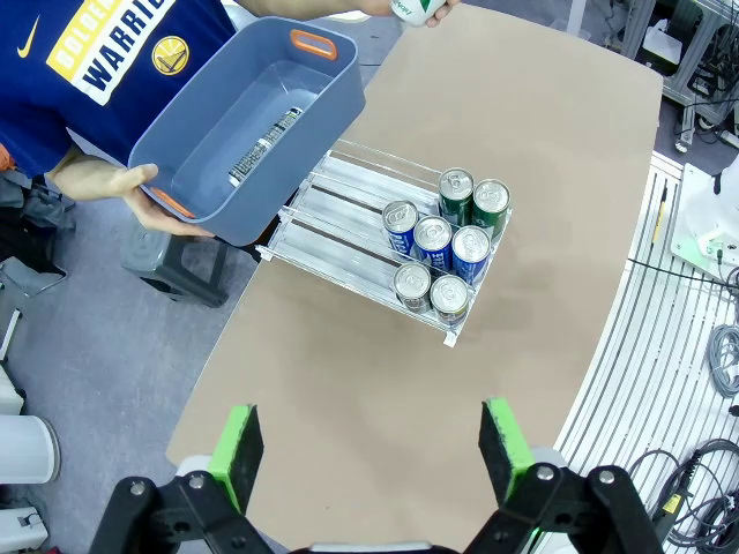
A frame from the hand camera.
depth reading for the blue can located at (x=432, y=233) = 55.1 cm
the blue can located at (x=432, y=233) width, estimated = 4.6 cm
